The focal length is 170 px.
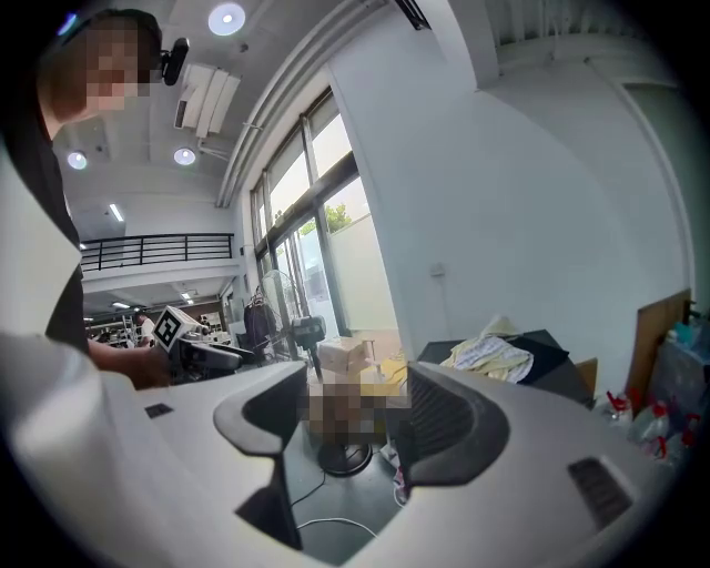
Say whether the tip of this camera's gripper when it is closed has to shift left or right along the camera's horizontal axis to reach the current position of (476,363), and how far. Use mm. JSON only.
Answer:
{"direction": "right", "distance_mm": 410}

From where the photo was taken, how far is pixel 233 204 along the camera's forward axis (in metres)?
4.495

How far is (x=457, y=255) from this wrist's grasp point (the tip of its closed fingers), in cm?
108.8

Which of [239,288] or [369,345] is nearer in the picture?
[369,345]

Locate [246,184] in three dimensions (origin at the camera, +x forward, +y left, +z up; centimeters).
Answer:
(375.9, 297.0, 269.9)

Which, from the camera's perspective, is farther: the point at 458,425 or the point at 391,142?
the point at 391,142

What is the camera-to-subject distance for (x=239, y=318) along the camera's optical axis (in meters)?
4.119

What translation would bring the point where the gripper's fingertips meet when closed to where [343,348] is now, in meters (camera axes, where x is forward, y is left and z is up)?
(1.455, 0.102, -0.595)

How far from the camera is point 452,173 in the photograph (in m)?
0.884

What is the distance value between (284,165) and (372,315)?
339.5cm

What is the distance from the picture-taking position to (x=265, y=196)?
335.6 centimetres

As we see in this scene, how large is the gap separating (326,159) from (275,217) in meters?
1.485

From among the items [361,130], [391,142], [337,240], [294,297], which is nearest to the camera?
[391,142]

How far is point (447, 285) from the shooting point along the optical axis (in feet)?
3.307

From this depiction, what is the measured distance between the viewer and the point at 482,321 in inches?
34.52

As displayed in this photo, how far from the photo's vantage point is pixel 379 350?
1722 millimetres

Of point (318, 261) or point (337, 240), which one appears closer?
point (337, 240)

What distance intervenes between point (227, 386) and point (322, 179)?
8.154 ft

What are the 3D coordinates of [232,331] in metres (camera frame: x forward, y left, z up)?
(3.955, 3.396, -1.356)

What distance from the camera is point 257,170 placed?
339.3cm

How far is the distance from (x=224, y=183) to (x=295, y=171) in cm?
277.7

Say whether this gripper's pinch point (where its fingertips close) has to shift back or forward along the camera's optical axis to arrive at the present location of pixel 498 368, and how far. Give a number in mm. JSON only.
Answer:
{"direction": "forward", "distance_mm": 291}

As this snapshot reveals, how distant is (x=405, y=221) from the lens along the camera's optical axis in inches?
45.21

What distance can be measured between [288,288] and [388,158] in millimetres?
2612

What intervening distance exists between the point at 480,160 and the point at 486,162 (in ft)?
0.125

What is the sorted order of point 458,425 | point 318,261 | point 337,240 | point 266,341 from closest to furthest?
point 458,425
point 337,240
point 318,261
point 266,341

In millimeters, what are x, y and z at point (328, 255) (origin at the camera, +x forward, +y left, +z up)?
(2188, 341, 356)
